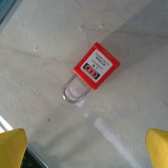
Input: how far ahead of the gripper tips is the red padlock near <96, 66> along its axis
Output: 0.088 m
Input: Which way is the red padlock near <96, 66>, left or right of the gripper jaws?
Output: Right
